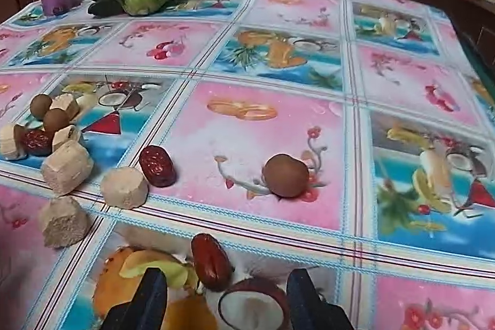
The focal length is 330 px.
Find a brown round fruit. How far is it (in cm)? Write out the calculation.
Pixel: (285, 175)
Endpoints: (263, 166), (307, 186)
Size in the image = sqrt((307 - 263)**2 + (186 - 166)**2) = 48 px
Actual size ~ 2.7 cm
Distance = focal length * actual size / size in the image = 330 * 2.7 / 48 = 18.6 cm
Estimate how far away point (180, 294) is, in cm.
15.1
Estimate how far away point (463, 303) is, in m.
0.138
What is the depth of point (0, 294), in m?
0.144
